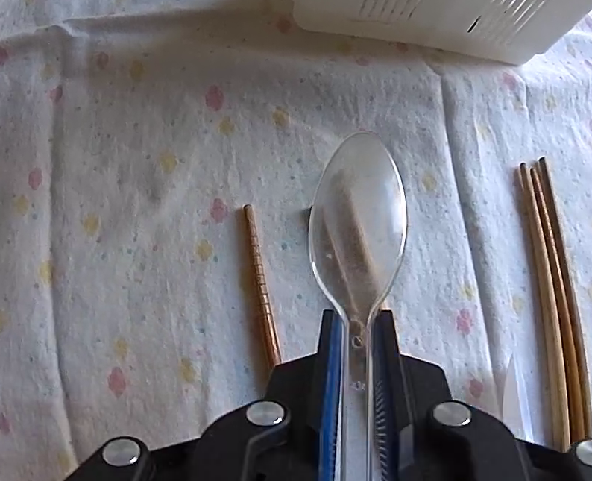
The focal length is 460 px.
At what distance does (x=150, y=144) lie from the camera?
0.18 metres

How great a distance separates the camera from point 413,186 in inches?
7.71

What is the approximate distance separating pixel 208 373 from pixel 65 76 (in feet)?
0.48

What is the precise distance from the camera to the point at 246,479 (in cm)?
6.6

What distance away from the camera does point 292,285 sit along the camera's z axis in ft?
0.59

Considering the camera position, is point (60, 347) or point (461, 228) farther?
point (461, 228)

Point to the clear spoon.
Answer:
(359,225)

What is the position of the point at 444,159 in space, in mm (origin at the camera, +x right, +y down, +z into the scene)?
(67, -36, 198)

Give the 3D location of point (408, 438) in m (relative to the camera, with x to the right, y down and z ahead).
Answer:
(0.020, 0.036, 0.076)

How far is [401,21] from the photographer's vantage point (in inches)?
7.46

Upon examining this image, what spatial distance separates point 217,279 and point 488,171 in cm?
13.2

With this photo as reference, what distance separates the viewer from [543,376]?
0.18m

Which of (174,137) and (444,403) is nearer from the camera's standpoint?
(444,403)

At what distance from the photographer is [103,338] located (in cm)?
16.7

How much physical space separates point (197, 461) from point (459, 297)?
0.480 ft

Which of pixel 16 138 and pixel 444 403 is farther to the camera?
pixel 16 138

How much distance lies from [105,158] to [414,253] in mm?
137

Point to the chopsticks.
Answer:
(552, 292)

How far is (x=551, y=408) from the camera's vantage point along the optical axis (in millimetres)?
180
